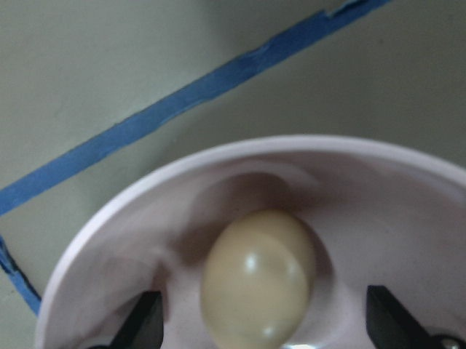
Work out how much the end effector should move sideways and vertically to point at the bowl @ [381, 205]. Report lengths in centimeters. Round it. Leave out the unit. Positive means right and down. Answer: 5, -5
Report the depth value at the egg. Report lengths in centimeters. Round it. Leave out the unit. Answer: 12
